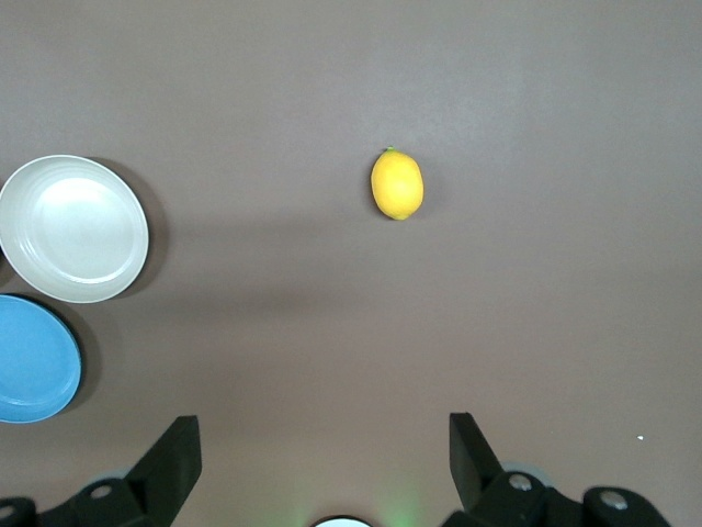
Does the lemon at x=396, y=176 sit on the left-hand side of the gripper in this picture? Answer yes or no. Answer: no
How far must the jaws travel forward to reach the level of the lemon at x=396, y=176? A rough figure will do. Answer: 14 in
